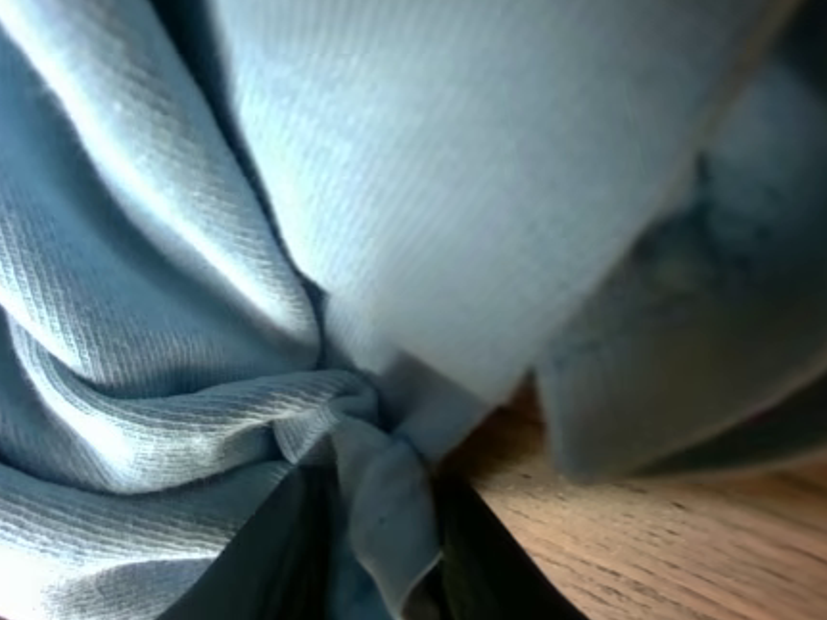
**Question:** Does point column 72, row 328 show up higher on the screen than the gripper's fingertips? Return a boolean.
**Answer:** true

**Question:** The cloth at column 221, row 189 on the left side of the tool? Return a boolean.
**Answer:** true

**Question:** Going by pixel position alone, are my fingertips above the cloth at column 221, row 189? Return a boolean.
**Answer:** false

